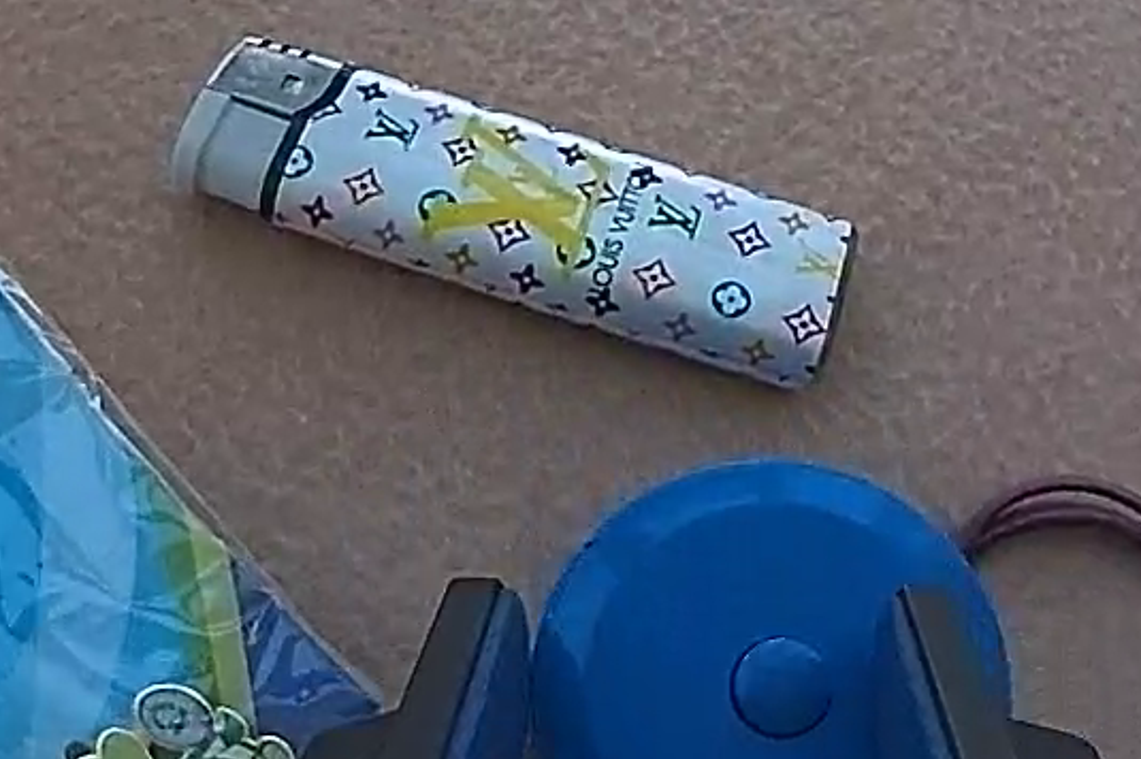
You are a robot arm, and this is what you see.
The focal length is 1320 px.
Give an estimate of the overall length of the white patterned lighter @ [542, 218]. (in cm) approximately 8.1cm
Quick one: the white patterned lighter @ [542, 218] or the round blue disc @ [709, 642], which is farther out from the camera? the white patterned lighter
